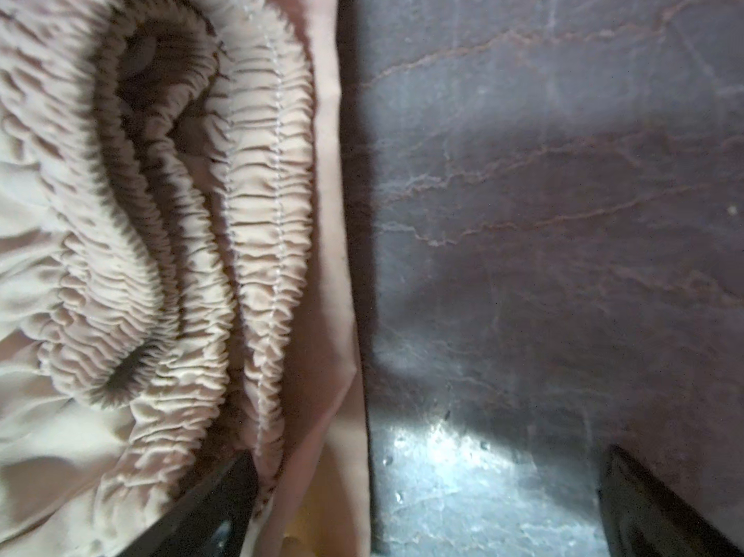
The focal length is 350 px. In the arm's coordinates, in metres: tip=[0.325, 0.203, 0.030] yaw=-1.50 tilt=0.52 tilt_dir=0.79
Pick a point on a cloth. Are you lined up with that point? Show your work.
Cloth: at (134, 170)
Going straight down, the gripper lands at: (436, 438)
Offset right in the picture ≈ -0.066 m
Offset up in the picture ≈ 0.075 m
Picture right, in the arm's axes = (cos(yaw), sin(yaw)) = (cos(-1.50), sin(-1.50)) = (0.071, -0.997)
Picture up, in the arm's axes = (-sin(yaw), cos(yaw)) = (0.997, 0.071)
Move = offset right × picture right + offset up × picture up = -0.066 × (0.071, -0.997) + 0.075 × (0.997, 0.071) = (0.070, 0.071) m
New position = tip + move = (0.325, 0.203) + (0.070, 0.071) = (0.395, 0.274) m
Distance to move = √(0.070² + 0.071²) = 0.100 m
Lined up (within 0.02 m)? 0.100 ≥ 0.02, so no
